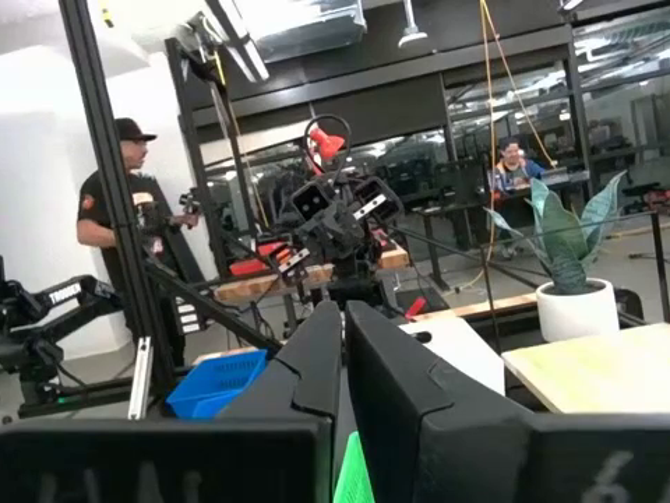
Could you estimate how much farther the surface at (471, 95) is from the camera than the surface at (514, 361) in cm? Approx. 341 centimetres.
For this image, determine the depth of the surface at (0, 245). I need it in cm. Approx. 321 centimetres.
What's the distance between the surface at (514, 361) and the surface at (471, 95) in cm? Approx. 382 centimetres.
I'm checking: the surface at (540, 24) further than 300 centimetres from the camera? Yes.
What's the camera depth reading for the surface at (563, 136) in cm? Approx. 405 centimetres.
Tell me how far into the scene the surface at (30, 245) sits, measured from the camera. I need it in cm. Approx. 321 centimetres.
